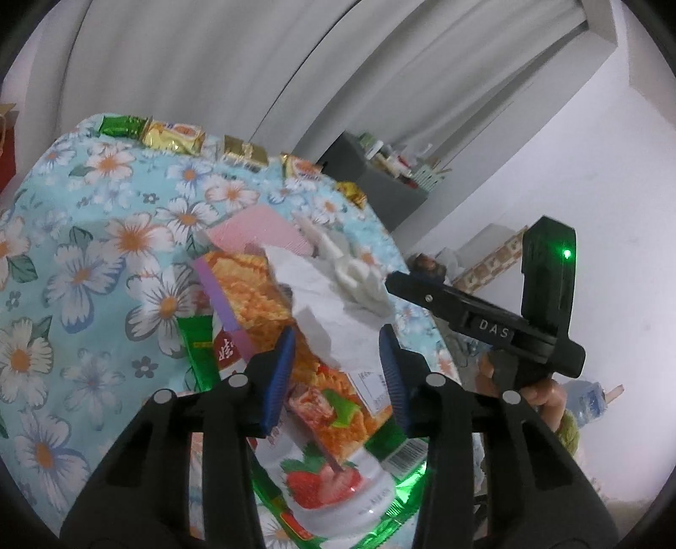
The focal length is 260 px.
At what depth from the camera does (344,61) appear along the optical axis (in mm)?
761

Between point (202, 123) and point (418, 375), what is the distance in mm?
1060

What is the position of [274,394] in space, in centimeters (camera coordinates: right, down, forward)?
(-2.2, 4.2, 7.9)

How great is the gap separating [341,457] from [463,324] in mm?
103

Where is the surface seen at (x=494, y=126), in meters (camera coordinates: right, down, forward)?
(0.953, -0.882, 1.211)

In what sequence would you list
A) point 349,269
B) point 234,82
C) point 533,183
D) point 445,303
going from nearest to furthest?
point 445,303 → point 349,269 → point 234,82 → point 533,183

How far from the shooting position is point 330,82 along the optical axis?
826mm

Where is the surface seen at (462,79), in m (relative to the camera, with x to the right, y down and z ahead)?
(0.681, -1.053, 1.026)

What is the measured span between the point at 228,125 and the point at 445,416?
1089 mm

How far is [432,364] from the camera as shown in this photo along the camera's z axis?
1.083ft

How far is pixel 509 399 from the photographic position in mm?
64

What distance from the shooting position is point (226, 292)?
132mm

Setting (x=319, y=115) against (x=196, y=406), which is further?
(x=319, y=115)

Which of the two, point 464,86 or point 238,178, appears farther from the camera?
point 464,86

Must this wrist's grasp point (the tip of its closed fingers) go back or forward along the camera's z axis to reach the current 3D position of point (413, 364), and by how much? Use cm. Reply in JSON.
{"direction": "back", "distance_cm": 4.2}

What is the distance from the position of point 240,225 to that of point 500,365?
0.814 ft

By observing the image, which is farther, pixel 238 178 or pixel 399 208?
pixel 399 208

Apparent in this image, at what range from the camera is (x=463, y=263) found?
6.137 feet

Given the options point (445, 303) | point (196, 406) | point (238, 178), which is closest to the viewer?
point (196, 406)

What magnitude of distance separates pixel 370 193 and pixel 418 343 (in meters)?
0.986

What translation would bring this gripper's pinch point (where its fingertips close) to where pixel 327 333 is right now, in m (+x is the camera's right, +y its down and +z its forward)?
(-0.007, 0.003, 0.022)

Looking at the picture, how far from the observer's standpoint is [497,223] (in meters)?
1.715

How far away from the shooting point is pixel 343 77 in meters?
0.815

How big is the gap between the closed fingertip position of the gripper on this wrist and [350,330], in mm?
48

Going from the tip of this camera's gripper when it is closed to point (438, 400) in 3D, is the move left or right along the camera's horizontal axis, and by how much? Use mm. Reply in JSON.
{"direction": "right", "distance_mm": 31}

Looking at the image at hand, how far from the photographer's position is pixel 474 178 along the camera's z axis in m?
1.325

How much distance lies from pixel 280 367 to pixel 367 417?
73mm
